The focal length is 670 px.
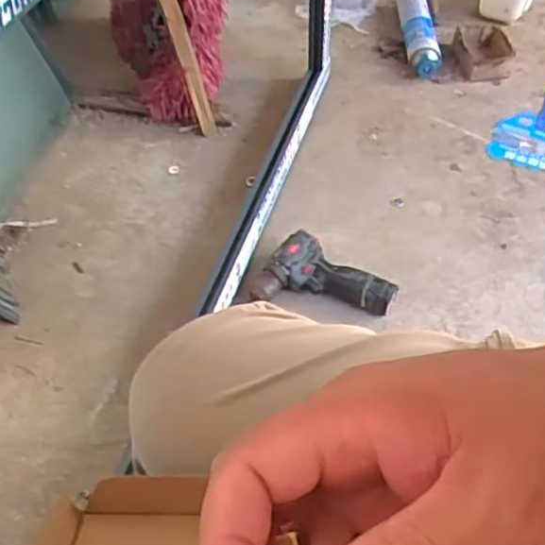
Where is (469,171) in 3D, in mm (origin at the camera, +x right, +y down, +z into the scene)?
(385, -196, 1288)

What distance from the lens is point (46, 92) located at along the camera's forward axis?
4.532 feet

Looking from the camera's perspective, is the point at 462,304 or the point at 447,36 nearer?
the point at 462,304

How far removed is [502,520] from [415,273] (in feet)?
3.116

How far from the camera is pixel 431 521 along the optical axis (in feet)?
0.612

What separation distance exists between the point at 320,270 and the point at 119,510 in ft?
2.359

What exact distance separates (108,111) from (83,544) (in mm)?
1191

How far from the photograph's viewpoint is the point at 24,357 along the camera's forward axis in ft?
3.404

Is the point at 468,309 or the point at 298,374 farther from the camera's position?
the point at 468,309

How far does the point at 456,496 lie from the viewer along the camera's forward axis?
188 mm

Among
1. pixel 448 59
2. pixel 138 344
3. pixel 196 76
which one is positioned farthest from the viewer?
pixel 448 59

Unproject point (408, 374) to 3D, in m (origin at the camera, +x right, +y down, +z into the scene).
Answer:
(0.043, 0.032, 0.211)

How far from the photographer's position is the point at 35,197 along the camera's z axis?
1263mm

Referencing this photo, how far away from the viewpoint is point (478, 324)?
3.447ft

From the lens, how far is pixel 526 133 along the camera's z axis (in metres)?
1.367

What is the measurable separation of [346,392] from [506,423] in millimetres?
49

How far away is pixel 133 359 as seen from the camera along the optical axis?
1.027m

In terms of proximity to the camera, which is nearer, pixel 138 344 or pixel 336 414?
pixel 336 414

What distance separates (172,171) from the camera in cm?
131.7

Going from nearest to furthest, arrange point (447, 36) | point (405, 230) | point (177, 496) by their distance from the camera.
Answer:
point (177, 496) → point (405, 230) → point (447, 36)

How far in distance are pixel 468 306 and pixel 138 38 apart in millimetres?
922

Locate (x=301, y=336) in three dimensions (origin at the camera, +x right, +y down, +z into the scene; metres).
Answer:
(0.018, 0.039, 0.409)

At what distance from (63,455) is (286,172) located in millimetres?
604
